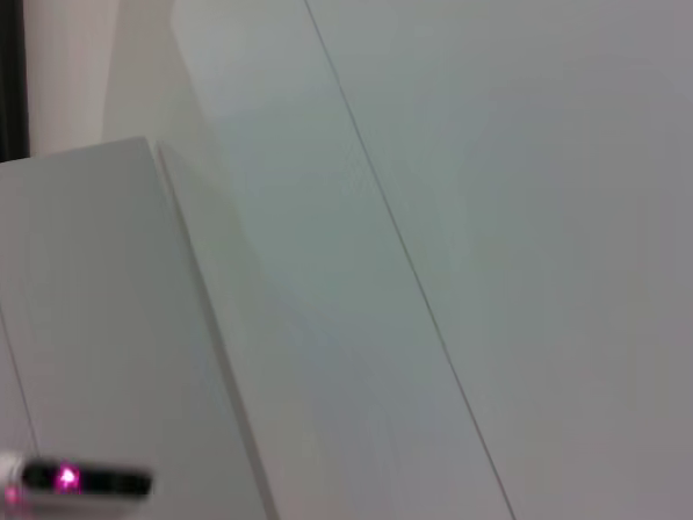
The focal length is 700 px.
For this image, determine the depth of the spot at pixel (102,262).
The range from the camera to the spot at pixel (102,262) is 1341 mm.
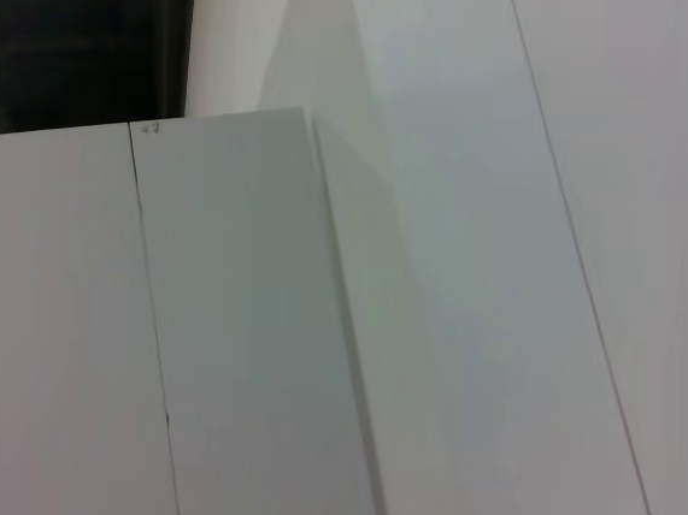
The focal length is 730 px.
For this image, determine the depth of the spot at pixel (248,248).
The range from the camera to the spot at pixel (248,248) is 1374 mm.
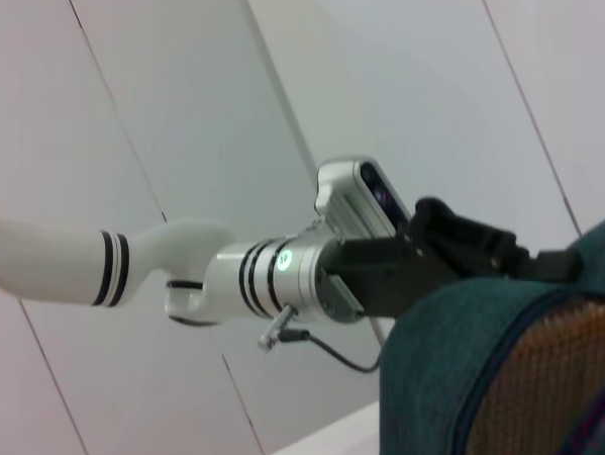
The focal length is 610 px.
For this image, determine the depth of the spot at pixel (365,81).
The range from the camera to the spot at pixel (365,81) is 920 mm.
